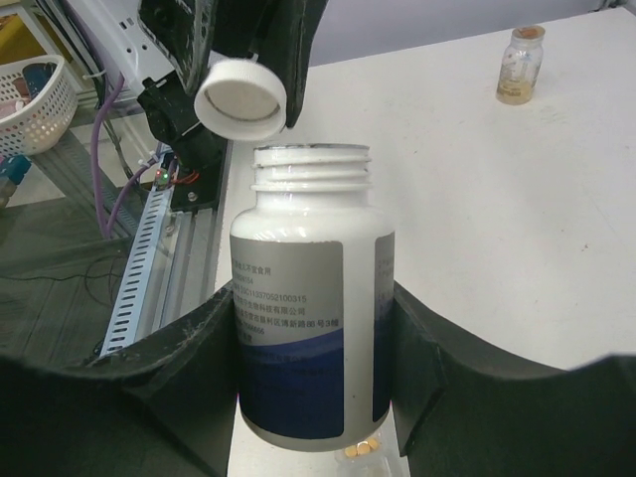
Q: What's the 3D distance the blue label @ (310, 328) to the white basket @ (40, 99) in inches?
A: 31.0 inches
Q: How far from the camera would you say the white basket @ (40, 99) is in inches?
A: 26.1 inches
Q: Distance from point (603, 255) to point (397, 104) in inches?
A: 14.3 inches
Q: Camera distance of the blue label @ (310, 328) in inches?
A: 4.0 inches
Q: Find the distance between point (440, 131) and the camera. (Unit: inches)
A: 22.0 inches
